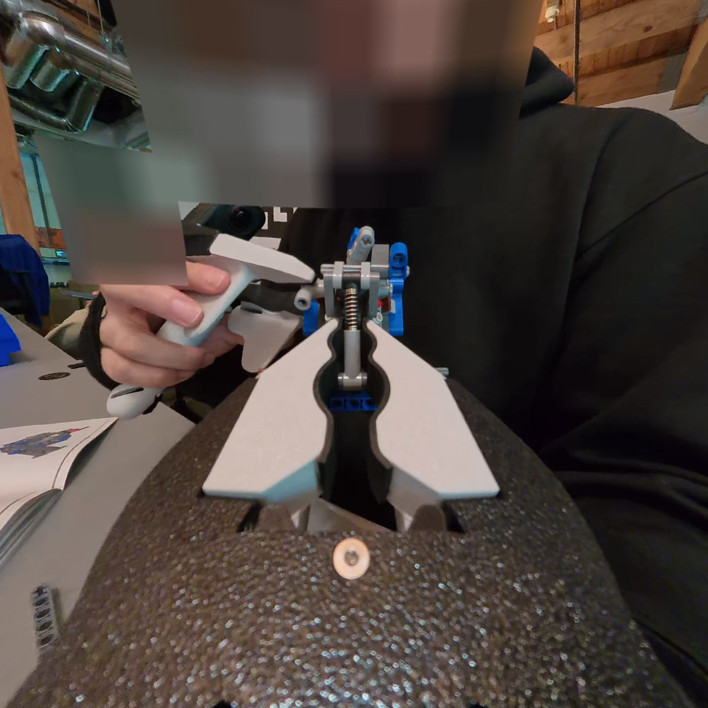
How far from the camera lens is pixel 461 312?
0.854 ft

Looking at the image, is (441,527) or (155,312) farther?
(155,312)

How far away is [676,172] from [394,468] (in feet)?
0.967

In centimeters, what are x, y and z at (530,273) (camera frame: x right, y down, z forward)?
(14.1, -6.4, 23.7)

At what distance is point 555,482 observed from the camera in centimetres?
6.7

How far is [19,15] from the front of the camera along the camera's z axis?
6.960ft

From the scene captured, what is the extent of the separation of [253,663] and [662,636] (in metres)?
0.174

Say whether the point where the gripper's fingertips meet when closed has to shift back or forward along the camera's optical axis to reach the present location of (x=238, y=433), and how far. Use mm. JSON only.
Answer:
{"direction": "back", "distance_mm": 75}

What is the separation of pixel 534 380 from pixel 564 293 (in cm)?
7.1

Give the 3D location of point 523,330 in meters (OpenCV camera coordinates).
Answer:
(0.138, -0.019, 0.242)

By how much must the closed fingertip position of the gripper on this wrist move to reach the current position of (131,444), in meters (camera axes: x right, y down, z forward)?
(-0.225, 0.106, 0.147)

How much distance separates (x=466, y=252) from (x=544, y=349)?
0.103 meters

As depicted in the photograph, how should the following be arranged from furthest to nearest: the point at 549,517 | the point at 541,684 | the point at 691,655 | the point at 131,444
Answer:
1. the point at 131,444
2. the point at 691,655
3. the point at 549,517
4. the point at 541,684

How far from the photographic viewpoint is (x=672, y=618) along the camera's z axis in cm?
12.3

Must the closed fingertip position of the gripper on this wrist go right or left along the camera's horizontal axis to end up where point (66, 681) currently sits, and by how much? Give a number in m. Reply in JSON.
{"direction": "left", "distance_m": 0.039}

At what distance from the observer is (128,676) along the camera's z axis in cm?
3.8

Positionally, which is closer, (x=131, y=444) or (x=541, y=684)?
(x=541, y=684)

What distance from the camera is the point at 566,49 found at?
107.06 inches

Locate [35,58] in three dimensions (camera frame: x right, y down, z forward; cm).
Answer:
(-257.2, -238.5, 239.7)

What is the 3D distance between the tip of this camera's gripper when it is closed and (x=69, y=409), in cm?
41.3

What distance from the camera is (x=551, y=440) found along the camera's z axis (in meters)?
0.237

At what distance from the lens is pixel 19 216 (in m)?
2.675

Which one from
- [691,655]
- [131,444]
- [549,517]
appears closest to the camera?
[549,517]

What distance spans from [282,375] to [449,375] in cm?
19.8

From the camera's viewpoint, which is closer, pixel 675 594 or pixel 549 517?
pixel 549 517

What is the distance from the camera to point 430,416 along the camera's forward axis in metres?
0.083

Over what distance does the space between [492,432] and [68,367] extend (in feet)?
2.173
